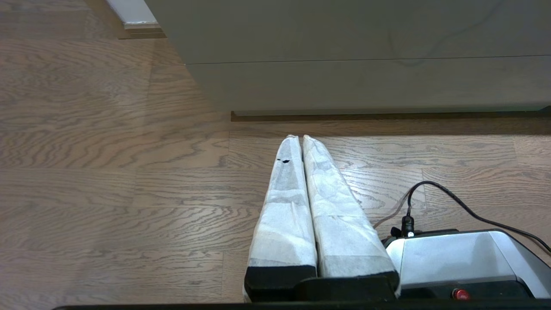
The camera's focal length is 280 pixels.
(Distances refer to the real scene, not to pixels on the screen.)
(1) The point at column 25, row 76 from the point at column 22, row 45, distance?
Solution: ~0.142 m
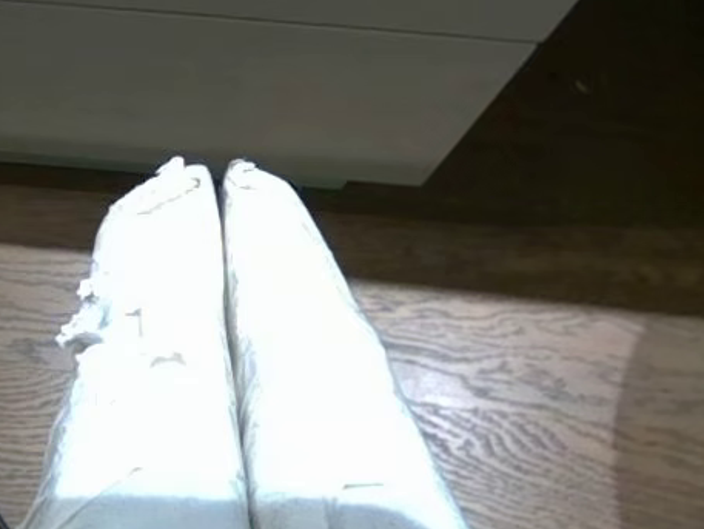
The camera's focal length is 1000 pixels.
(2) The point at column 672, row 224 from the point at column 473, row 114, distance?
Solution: ~0.348 m
